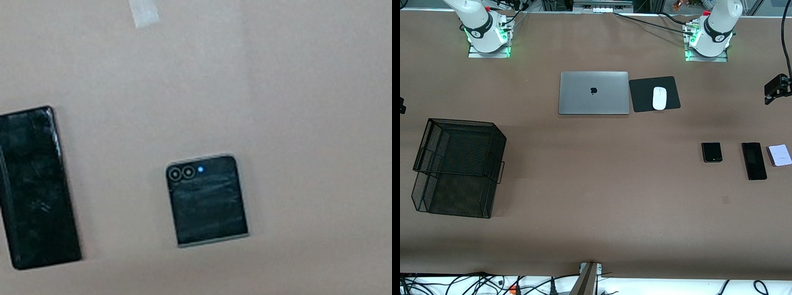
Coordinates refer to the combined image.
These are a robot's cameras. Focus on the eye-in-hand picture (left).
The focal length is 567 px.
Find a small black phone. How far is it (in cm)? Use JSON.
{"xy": [206, 203], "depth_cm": 56.0}
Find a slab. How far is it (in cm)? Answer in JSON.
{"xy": [32, 188], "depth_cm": 56.3}
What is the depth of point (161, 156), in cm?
56.1
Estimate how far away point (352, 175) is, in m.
0.555
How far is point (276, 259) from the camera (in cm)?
56.8
